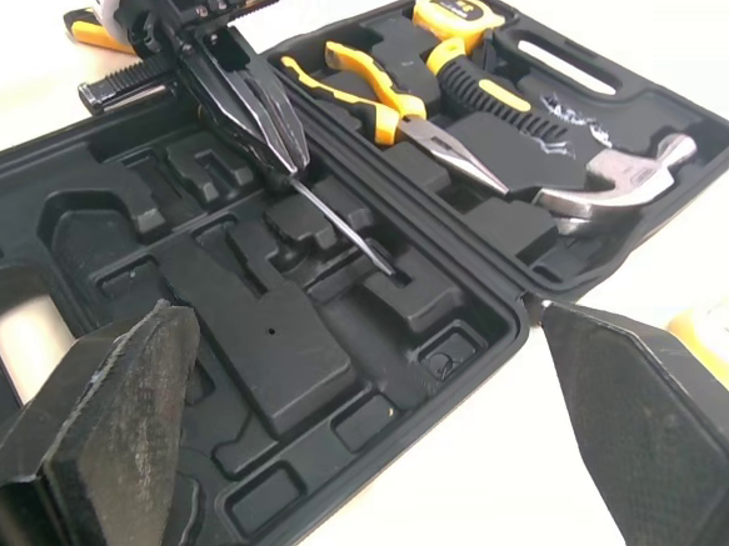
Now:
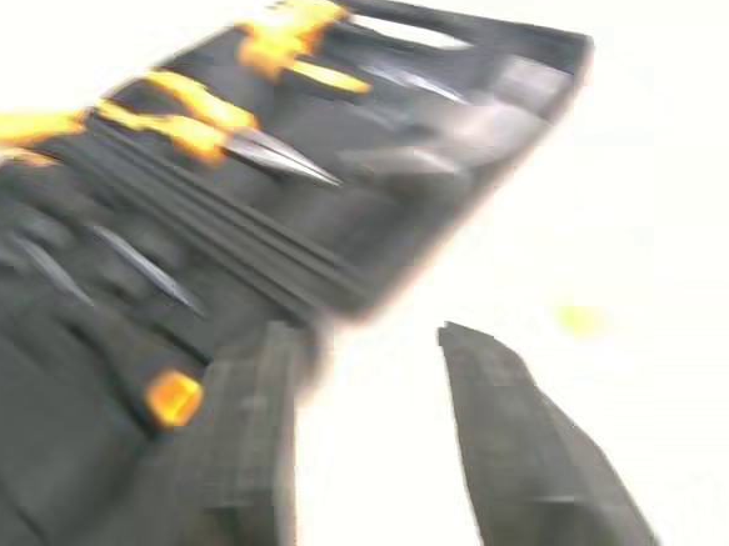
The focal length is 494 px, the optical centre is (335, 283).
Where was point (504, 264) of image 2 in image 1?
[627, 294]
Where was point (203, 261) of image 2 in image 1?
[393, 234]
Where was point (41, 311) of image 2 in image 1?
[242, 244]
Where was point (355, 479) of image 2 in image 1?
[514, 440]
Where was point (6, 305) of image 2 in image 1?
[204, 230]
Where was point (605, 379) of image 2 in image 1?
hidden
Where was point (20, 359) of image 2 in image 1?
[230, 284]
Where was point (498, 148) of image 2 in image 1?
[646, 198]
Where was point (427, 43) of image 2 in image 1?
[577, 79]
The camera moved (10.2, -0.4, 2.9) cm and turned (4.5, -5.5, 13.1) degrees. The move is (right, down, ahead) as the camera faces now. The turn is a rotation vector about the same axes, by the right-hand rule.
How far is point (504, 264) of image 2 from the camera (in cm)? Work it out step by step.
In image 1: (627, 294)
Lens distortion: small
Corrected for the turn = (627, 294) rotated by (-4.5, 5.5, -13.1) degrees = (693, 258)
Parallax in x = 693 - 504 = 189 px
Pixels from centre = 693 - 335 = 358 px
Depth = (focal length × move right - pixels from centre × move ahead) / parallax = (494 × 10.2 - 358 × 2.9) / 189 = (5038.8 - 1038.2) / 189 = 4000.6 / 189 = 21.2 cm
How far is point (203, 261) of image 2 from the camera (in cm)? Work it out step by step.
In image 1: (393, 234)
Lens distortion: small
Corrected for the turn = (393, 234) rotated by (-4.5, 5.5, -13.1) degrees = (433, 255)
Parallax in x = 433 - 203 = 230 px
Pixels from centre = 433 - 335 = 98 px
Depth = (focal length × move right - pixels from centre × move ahead) / parallax = (494 × 10.2 - 98 × 2.9) / 230 = (5038.8 - 284.2) / 230 = 4754.6 / 230 = 20.7 cm
